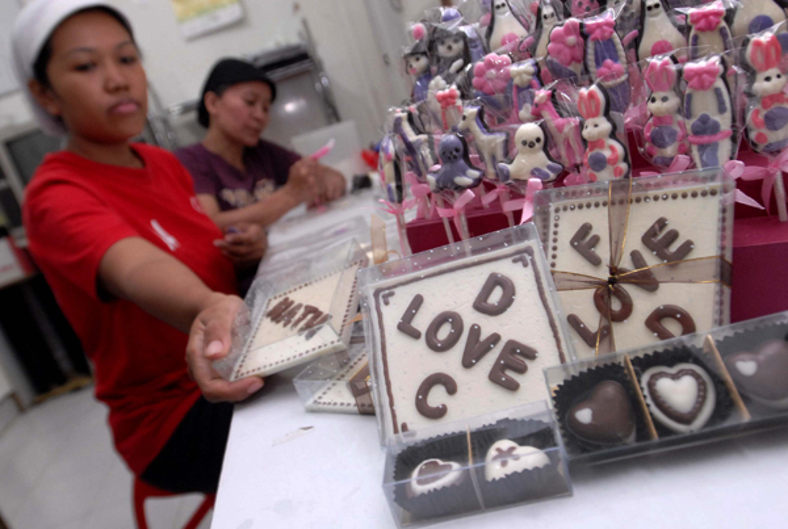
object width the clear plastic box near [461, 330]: 13.9 centimetres
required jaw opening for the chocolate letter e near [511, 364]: 2.2 centimetres
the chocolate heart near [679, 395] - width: 4.2 centimetres
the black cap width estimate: 16.1 centimetres
